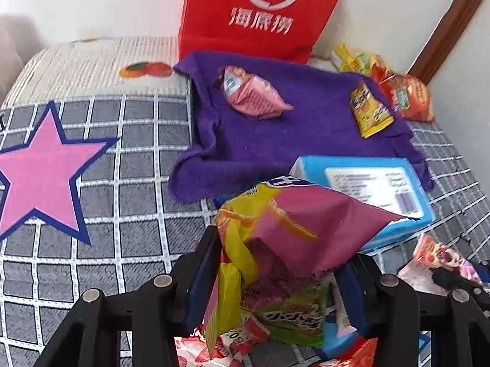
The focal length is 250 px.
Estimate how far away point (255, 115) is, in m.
0.303
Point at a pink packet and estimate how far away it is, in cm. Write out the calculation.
Location: (250, 95)
Edge pixels: (245, 115), (263, 78)
Span in the image = sqrt((263 - 245)^2 + (115 - 78)^2) = 41 px
Physical span ≈ 4.9 cm
Distance = focal length * physical span / span in the image = 250 * 4.9 / 41 = 29.9 cm
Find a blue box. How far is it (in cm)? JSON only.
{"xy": [386, 183], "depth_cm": 24.3}
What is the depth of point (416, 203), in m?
0.244
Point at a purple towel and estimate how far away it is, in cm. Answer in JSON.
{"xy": [237, 151], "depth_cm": 27.8}
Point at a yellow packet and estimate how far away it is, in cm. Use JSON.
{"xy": [372, 116], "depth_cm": 37.5}
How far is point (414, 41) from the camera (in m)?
0.600
